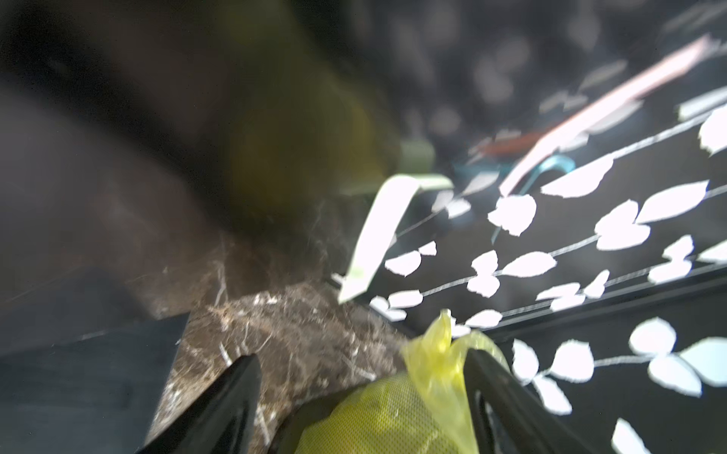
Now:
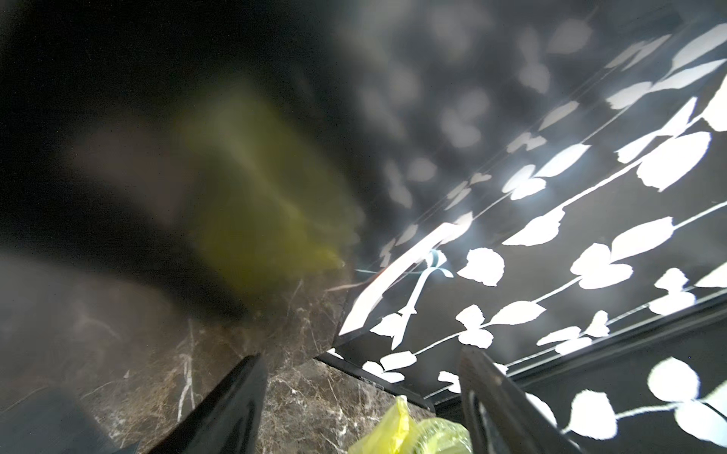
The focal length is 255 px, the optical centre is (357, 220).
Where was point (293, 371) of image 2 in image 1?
[314, 293]
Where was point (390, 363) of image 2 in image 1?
[398, 300]
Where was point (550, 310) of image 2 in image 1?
[558, 267]
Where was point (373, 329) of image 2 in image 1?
[388, 266]
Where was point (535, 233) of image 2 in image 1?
[575, 184]
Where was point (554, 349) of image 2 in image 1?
[550, 304]
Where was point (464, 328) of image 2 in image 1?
[475, 273]
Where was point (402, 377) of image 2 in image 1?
[405, 315]
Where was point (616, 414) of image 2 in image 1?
[595, 361]
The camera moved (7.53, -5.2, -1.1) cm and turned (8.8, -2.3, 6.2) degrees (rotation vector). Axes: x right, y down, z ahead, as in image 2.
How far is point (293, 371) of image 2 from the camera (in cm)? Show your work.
Match in image 1: (314, 293)
Lens distortion: small, but non-square pixels can throw off triangulation
Depth by eye ≈ 48.5 cm
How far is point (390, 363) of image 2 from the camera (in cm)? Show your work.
Match in image 1: (398, 300)
Lens distortion: small, but non-square pixels can throw off triangulation
Depth by eye ≈ 64.8 cm
